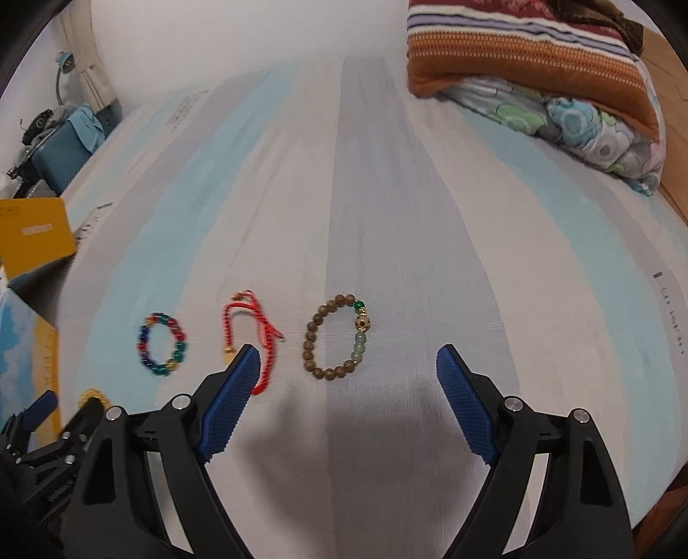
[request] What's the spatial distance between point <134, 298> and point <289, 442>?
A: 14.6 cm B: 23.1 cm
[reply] B
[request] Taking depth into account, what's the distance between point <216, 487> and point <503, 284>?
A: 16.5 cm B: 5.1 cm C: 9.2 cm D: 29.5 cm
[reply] D
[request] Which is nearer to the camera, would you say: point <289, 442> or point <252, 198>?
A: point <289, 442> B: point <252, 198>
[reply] A
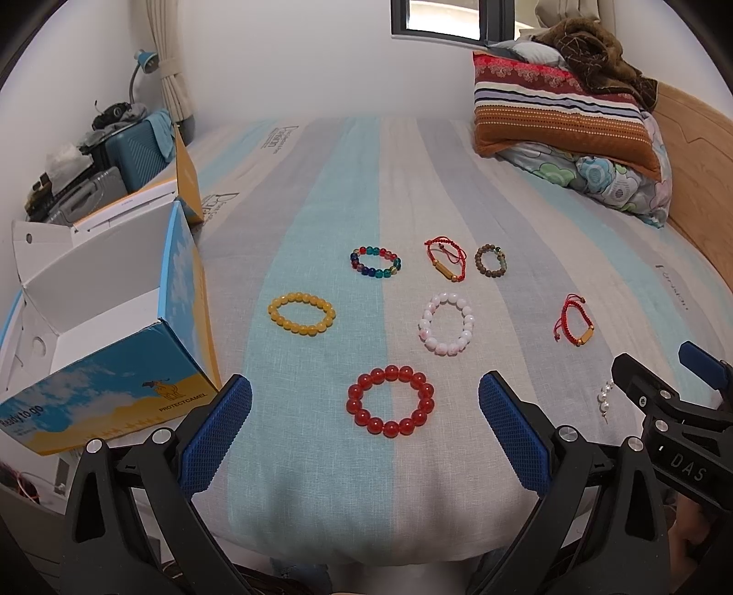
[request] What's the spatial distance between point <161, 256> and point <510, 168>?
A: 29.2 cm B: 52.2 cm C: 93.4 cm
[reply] C
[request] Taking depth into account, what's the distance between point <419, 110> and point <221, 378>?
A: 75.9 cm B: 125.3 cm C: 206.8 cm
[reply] B
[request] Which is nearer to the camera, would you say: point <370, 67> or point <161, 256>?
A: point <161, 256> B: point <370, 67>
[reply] A
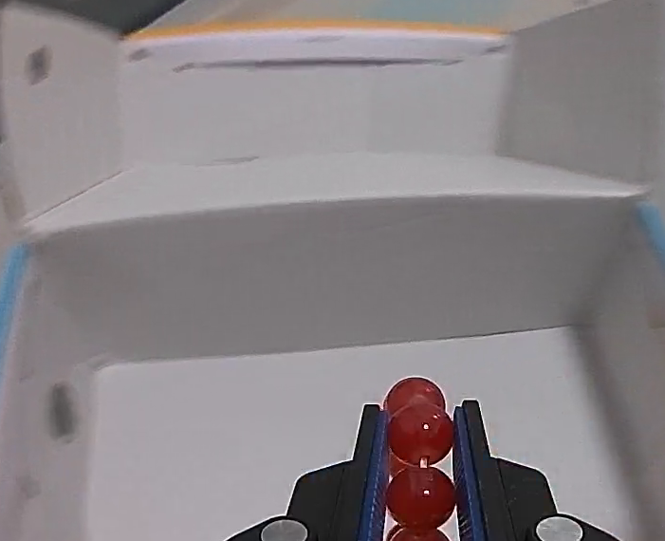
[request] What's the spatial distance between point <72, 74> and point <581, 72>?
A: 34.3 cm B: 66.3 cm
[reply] A
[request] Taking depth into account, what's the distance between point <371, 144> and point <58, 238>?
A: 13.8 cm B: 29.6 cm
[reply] B
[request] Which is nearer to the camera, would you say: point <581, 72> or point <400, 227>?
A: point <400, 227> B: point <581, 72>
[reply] A
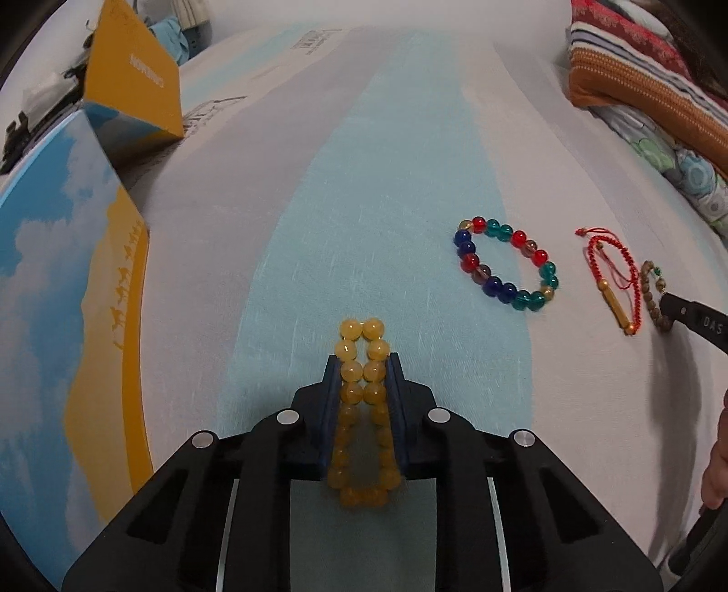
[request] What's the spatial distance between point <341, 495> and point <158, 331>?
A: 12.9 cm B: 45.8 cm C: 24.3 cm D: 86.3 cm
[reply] A
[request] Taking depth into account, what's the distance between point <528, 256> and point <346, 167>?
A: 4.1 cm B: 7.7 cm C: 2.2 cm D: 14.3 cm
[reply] D
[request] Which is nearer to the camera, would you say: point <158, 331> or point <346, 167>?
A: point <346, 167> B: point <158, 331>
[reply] B
